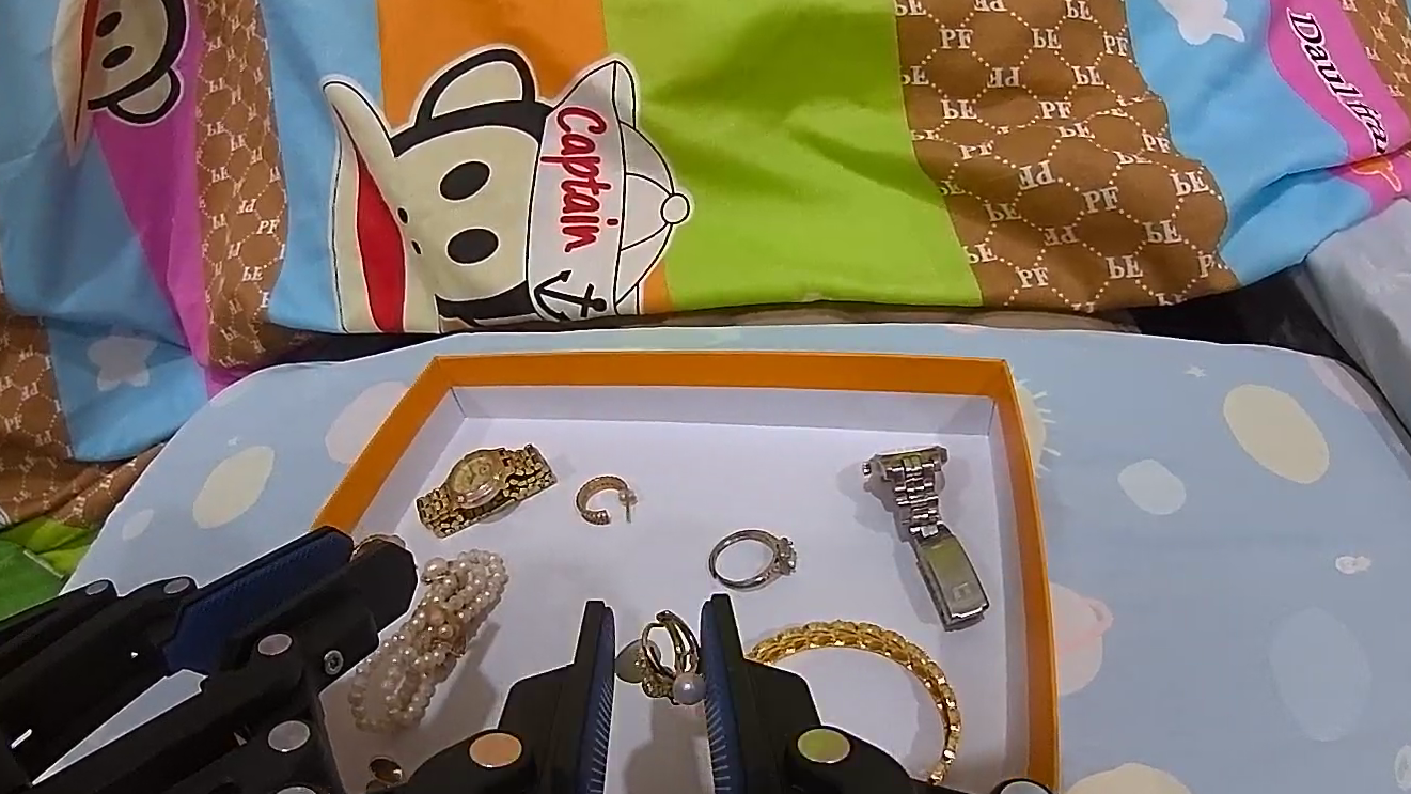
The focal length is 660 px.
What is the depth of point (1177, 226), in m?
0.214
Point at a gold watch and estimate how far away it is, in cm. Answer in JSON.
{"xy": [485, 481], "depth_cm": 21.3}
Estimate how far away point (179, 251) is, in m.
0.410
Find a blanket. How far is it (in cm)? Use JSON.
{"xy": [213, 52], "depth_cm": 36.1}
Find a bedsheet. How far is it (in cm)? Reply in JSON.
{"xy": [1209, 650], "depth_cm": 12.7}
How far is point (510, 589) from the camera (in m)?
0.197
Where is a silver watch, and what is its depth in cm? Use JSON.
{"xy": [912, 471], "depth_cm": 17.8}
